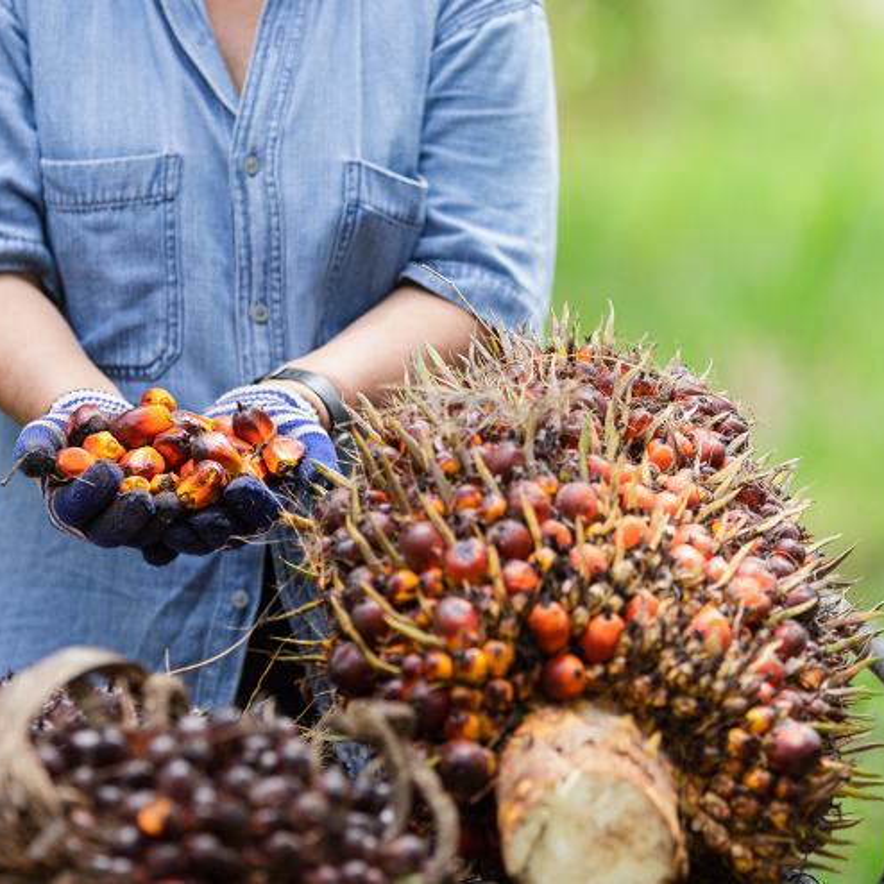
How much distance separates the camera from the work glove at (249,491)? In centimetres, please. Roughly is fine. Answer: 99
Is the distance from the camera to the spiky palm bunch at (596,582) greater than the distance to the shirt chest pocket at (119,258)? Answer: no
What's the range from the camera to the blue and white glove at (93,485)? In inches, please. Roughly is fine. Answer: 38
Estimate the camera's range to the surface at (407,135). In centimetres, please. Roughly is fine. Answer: 124
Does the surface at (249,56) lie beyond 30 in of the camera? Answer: yes
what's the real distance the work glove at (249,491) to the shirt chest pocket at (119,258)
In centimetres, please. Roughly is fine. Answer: 31
